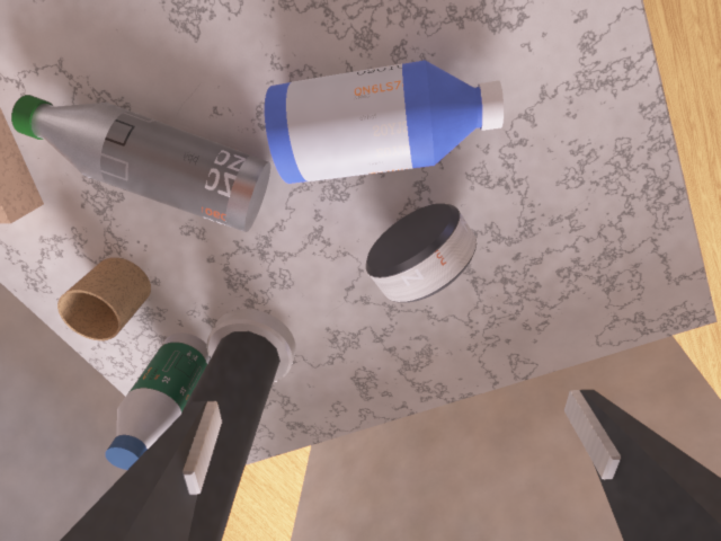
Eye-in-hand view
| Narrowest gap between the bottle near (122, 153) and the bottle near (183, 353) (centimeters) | 16.7 |
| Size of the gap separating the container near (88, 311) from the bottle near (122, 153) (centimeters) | 9.8 |
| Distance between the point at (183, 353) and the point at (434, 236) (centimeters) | 29.3 |
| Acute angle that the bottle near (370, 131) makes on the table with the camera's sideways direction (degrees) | 9 |
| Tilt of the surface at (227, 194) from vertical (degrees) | 73 |
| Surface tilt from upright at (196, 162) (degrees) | 45 |
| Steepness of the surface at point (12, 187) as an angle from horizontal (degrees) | 90 |
